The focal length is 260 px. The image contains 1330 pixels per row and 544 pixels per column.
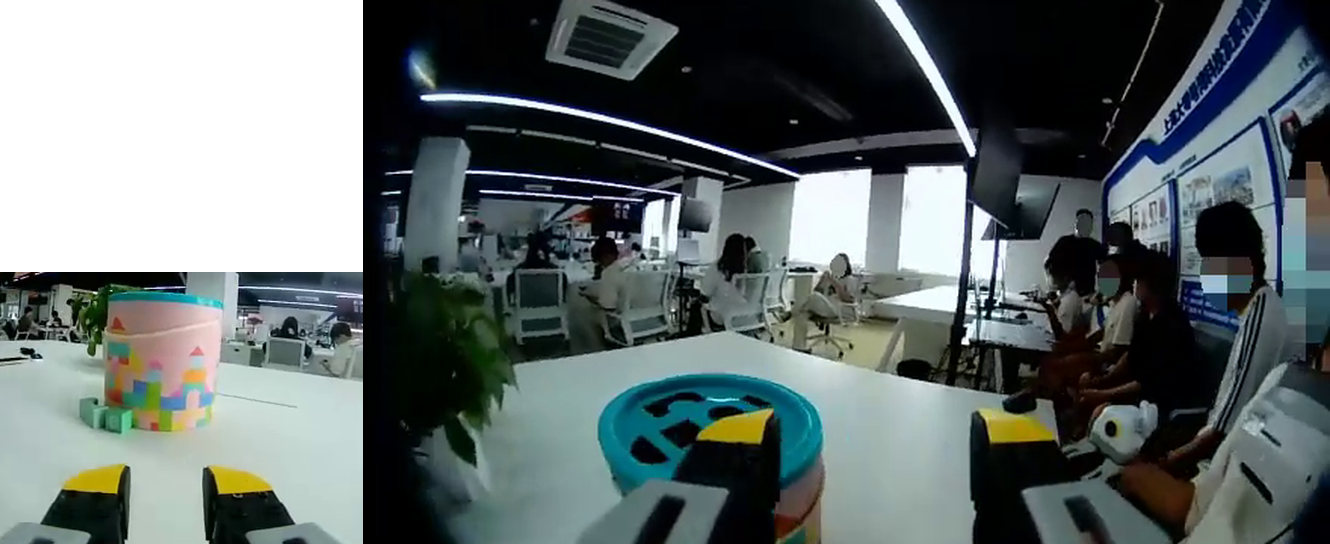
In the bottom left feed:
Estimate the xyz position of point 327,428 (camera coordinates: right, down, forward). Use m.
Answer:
(0.270, 0.051, 0.419)

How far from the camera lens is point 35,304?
4.86 metres

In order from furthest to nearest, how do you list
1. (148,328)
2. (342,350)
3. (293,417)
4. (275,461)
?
(342,350)
(293,417)
(148,328)
(275,461)

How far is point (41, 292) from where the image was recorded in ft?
15.83

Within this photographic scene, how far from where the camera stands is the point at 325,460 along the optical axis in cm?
30.3

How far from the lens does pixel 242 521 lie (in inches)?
3.05

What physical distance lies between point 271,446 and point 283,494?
121 mm

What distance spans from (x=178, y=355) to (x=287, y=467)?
8.31 inches

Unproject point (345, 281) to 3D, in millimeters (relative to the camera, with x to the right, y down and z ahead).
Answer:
(3939, -2642, 4464)

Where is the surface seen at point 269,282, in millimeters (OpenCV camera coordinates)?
(2082, -2744, 5033)

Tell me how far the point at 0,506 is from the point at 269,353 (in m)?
2.82

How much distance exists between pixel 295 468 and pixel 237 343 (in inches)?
123.42

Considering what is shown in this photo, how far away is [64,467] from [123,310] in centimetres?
23.3

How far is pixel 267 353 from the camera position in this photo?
2.68m

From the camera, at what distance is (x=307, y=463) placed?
298mm

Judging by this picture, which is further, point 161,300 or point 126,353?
point 126,353

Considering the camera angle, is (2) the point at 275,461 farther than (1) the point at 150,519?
Yes

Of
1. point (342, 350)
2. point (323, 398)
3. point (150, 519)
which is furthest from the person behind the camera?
point (342, 350)

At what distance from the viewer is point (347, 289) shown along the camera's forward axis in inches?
178.57

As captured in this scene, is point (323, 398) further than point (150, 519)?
Yes

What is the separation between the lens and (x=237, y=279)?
16.651 feet

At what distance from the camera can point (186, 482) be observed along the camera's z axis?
0.26 meters

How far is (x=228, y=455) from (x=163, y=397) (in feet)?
0.41
